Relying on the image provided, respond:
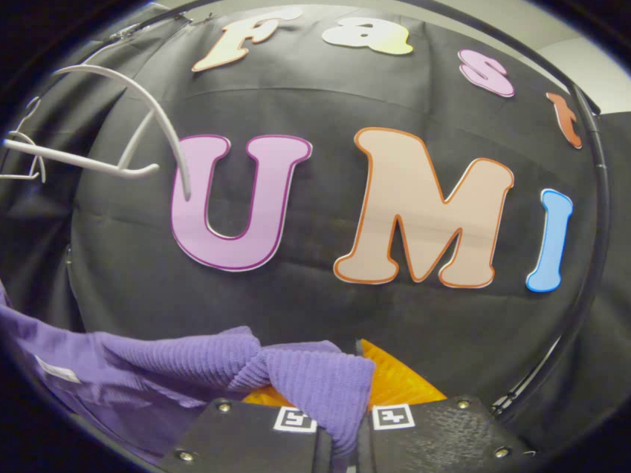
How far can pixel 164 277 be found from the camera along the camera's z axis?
0.445 metres

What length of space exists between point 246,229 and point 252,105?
11.55 inches

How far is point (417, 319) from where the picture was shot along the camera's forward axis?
0.422 meters

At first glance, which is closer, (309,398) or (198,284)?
(309,398)

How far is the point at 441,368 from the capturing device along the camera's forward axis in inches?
16.45

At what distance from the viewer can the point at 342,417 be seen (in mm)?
62

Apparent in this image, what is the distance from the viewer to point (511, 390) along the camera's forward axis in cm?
40.4

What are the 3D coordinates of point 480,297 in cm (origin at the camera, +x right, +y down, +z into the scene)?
(35.5, 14.9, 41.1)

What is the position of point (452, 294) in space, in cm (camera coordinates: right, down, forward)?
(27.7, 13.4, 41.6)

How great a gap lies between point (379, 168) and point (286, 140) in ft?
0.580

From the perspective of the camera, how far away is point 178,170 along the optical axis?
1.419ft

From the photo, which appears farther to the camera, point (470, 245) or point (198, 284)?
point (198, 284)

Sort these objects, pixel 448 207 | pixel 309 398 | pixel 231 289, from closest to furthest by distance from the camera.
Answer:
pixel 309 398 < pixel 448 207 < pixel 231 289

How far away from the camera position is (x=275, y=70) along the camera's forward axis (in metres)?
0.409

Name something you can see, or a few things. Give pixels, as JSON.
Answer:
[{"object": "garment", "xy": [88, 359]}, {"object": "bare hanger", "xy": [138, 140]}]

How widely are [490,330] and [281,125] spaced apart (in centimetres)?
68.7

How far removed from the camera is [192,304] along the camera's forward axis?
44.2 centimetres

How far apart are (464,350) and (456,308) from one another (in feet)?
0.445
